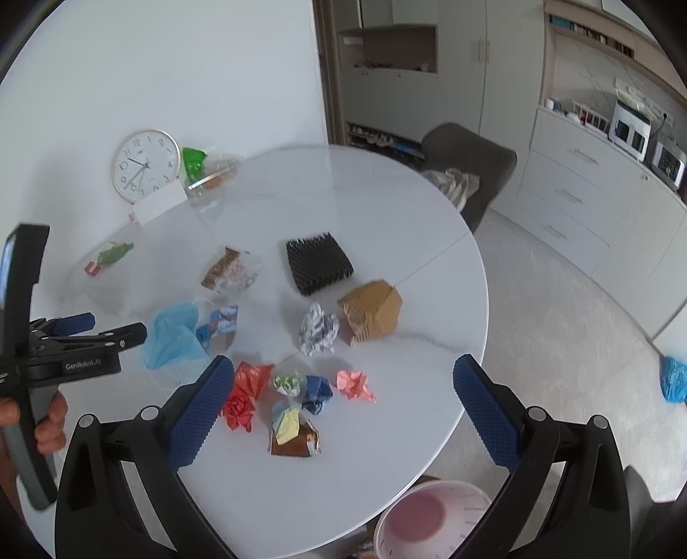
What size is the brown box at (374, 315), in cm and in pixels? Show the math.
Actual size ≈ 7.6 cm
Edges: (364, 284), (381, 336)
Apparent size = sqrt((381 - 364)^2 + (336 - 284)^2) = 55 px
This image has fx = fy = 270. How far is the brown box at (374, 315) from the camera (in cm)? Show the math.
Depth = focal length * actual size / apparent size = 270 * 7.6 / 55 = 37.3 cm
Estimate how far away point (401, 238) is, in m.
0.519
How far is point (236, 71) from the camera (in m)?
0.637
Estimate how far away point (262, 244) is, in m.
0.541
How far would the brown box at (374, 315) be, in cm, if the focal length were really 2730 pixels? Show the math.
Depth = focal length * actual size / apparent size = 2730 * 7.6 / 55 = 377.2 cm
